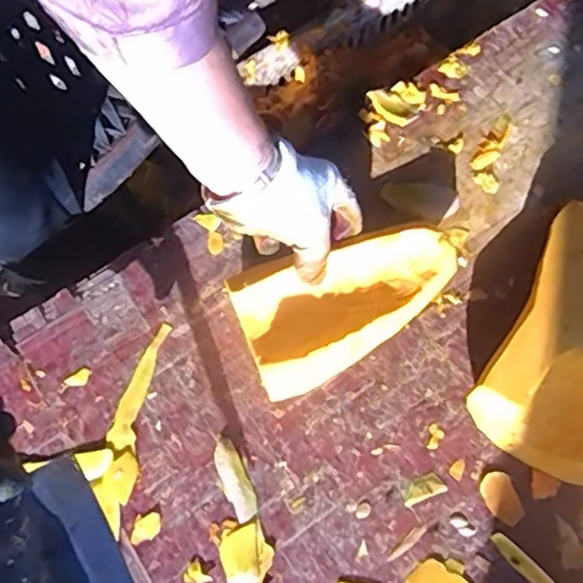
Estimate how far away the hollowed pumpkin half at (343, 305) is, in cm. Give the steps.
Edge pixels: (244, 338), (456, 257)
True span: about 17.3 cm
Apparent span = sqrt((456 - 244)^2 + (338 - 257)^2) = 227 px
Focal length: about 640 px
Distance from the camera = focal length * true span / apparent span = 640 * 17.3 / 227 = 48.8 cm
